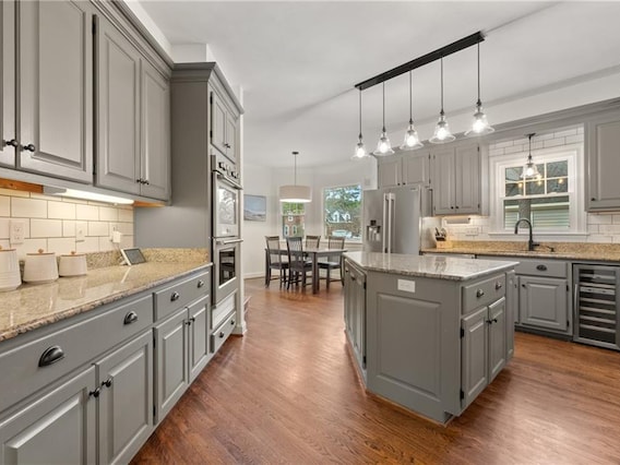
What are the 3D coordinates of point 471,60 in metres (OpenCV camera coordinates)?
(1.49, -1.60, 2.89)

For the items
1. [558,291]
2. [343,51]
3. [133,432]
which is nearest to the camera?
[133,432]

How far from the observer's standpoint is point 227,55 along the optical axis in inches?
107

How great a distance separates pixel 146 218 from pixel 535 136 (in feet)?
14.9

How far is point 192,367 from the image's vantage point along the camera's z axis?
6.56 ft

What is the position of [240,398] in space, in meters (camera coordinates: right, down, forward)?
(-0.47, 1.13, 2.03)

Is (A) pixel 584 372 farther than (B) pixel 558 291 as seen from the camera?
No

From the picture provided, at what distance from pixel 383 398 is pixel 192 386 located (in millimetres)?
1351

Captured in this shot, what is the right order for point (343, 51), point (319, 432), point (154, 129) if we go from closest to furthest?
point (319, 432), point (154, 129), point (343, 51)

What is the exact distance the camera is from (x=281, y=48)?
2625 millimetres

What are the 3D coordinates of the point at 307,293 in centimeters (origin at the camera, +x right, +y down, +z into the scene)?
(-7, 110, 548)

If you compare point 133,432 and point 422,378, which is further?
point 422,378

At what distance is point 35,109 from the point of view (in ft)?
3.97

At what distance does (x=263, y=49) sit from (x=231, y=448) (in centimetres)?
295

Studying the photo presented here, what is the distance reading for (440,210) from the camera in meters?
4.33

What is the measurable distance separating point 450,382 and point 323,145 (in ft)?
15.4

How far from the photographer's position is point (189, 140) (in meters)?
2.38

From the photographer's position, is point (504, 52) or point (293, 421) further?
point (504, 52)

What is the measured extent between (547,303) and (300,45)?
353cm

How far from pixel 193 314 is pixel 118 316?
0.79m

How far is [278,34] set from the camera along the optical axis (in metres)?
2.43

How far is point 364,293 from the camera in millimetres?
2188

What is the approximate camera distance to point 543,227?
12.9 ft
